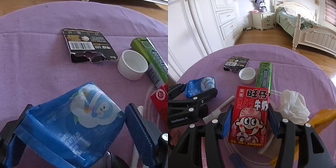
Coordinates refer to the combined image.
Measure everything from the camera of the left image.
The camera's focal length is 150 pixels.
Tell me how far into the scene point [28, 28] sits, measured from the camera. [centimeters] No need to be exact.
18

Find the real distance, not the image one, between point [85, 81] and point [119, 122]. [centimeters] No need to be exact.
7

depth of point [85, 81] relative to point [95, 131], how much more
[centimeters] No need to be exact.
6

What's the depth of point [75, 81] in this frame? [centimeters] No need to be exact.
16

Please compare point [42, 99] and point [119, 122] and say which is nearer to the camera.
point [119, 122]

